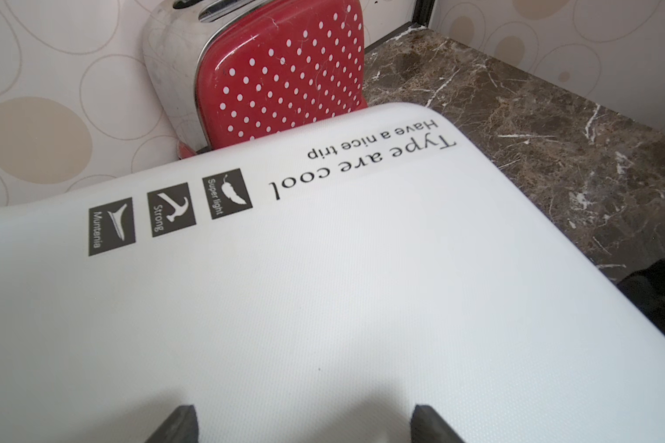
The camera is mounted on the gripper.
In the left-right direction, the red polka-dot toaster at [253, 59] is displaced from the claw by 5.2 cm to the left.
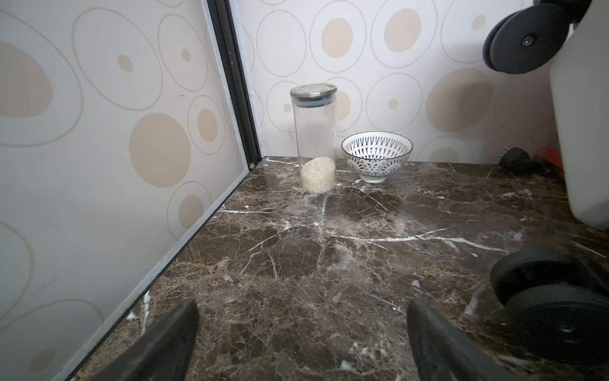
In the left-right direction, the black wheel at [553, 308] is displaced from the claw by 15.7 cm to the right.
